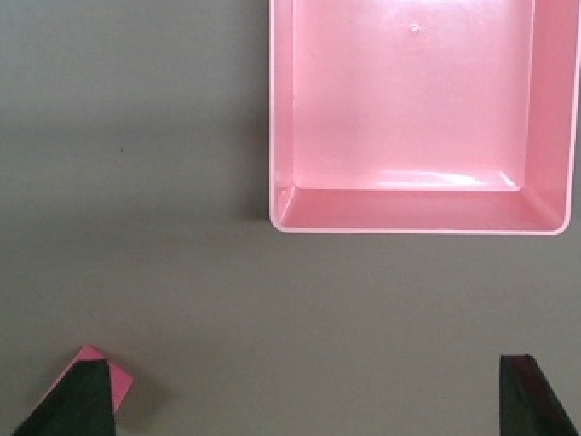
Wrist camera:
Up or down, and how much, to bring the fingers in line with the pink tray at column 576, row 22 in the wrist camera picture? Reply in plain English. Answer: In the tool frame, the up-or-down offset from the tool line to the pink tray is 10.0 centimetres up.
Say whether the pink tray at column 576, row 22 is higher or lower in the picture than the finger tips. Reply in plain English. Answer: The pink tray at column 576, row 22 is higher in the picture.
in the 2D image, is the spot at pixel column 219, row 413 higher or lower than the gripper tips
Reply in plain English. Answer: In the 2D image, the spot at pixel column 219, row 413 appears lower than the gripper tips.
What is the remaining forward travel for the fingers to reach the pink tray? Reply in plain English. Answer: The along-axis distance from the fingertips to the pink tray works out to 37.0 centimetres.
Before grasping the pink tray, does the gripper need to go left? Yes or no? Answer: no
